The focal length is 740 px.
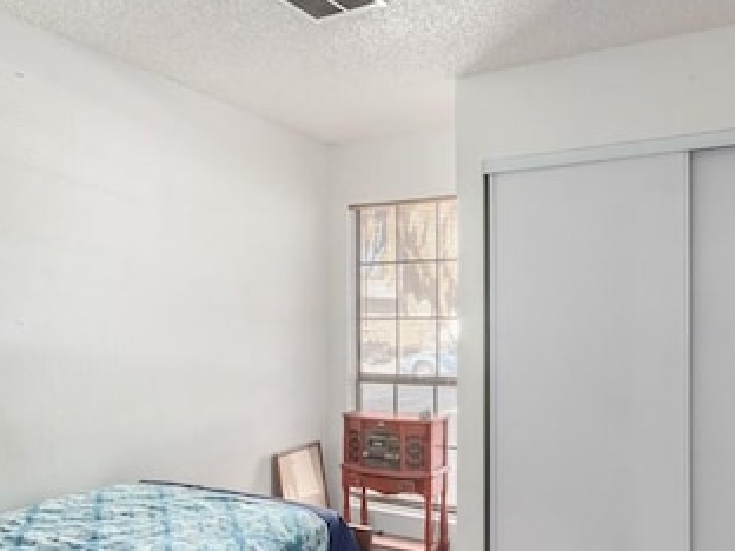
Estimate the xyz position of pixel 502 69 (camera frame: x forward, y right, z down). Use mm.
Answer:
(3378, 586, -905)

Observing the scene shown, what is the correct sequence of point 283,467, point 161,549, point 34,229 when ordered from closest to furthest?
point 161,549 → point 34,229 → point 283,467

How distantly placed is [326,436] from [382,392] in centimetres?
45

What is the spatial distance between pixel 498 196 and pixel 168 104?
158 cm

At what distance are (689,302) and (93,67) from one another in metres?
2.58

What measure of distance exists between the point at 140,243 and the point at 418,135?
6.33 ft

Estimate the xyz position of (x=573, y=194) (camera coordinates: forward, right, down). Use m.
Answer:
(3.20, 0.85, -0.33)

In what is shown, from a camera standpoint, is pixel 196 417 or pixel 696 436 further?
pixel 196 417

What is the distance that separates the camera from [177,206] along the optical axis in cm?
350

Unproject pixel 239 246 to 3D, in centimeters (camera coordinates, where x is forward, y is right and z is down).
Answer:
(392, -69, -15)

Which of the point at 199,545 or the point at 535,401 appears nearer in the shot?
the point at 199,545

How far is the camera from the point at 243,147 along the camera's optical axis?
398 cm

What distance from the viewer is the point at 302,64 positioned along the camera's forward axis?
3300mm

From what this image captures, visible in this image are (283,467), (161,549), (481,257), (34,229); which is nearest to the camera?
(161,549)

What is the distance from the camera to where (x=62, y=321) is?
2868 mm

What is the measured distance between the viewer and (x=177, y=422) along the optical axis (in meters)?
3.44

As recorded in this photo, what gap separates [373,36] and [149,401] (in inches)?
72.8

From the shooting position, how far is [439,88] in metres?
3.68

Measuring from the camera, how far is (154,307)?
10.9ft

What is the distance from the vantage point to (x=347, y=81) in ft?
11.6

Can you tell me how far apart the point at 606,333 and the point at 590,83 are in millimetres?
1036

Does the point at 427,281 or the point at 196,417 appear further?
the point at 427,281

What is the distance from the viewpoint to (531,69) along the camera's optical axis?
332 cm
